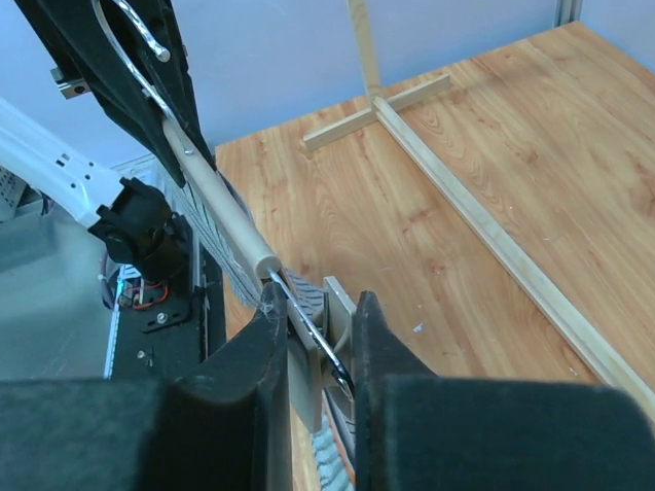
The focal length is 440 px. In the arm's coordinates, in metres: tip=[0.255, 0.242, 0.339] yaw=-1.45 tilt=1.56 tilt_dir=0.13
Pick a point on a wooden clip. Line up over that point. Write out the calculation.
Wooden clip: pixel (334, 306)
Going straight down, the gripper lands at: (417, 489)
Offset right in the picture ≈ 0.005 m, after correcting for the viewing angle (in raw pixels, the point is left of the landing spot)
Offset up in the picture ≈ -0.013 m, after correcting for the viewing angle (in raw pixels, the point is above the landing spot)
Picture right, in the arm's axes = (cos(yaw), sin(yaw)) = (cos(-1.45), sin(-1.45)) = (0.121, -0.993)
Picture up, in the arm's axes = (-sin(yaw), cos(yaw)) = (0.993, 0.121)
Move = offset right × picture right + offset up × picture up = 0.005 × (0.121, -0.993) + (-0.013) × (0.993, 0.121) = (-0.012, -0.007) m
New position = tip + move = (0.255, 0.242) + (-0.012, -0.007) = (0.243, 0.235) m
Length of the move = √((-0.012)² + (-0.007)²) = 0.014 m
Already lined up (within 0.02 m)? 0.014 < 0.02, so yes
